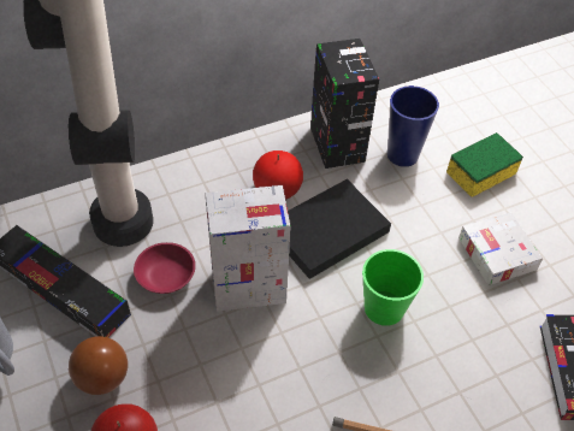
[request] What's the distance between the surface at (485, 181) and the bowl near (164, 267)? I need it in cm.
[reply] That's roughly 46.8 centimetres.
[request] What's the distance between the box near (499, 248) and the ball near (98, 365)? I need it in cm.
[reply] That's roughly 53.4 centimetres.
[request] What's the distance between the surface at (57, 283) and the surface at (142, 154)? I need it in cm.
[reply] That's roughly 55.5 centimetres.
